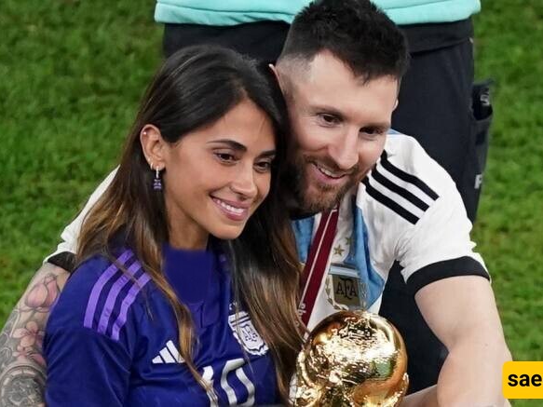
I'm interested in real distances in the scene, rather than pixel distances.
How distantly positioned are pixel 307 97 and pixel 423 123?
4.05 ft

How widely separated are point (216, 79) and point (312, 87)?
0.47 m

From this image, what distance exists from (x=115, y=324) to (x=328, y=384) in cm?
42

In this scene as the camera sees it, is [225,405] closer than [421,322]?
Yes

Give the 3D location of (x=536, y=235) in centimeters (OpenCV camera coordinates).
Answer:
(99, 12, 1243)

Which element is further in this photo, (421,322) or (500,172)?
(500,172)

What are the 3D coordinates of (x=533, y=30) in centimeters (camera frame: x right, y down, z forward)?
(120, -79, 1513)

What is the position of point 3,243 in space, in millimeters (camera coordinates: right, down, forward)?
(-972, 145, 11999)

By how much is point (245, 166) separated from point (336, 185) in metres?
0.46

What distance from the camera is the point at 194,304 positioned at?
258 inches

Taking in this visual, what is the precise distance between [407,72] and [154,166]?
65.5 inches

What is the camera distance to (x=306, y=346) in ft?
21.1

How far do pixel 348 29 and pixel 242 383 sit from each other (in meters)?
0.83

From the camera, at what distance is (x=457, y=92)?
26.8 feet

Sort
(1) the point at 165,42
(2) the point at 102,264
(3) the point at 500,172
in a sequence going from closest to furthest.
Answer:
(2) the point at 102,264, (1) the point at 165,42, (3) the point at 500,172

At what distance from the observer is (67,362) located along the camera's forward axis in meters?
6.20

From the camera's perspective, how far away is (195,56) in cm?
656

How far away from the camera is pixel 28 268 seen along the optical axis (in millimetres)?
11623

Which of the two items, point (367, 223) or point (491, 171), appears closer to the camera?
point (367, 223)

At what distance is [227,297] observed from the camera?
6.67 meters

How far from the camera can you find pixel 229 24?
25.6ft

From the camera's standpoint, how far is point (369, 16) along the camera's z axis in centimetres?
694

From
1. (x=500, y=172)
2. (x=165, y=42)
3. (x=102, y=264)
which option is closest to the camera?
(x=102, y=264)
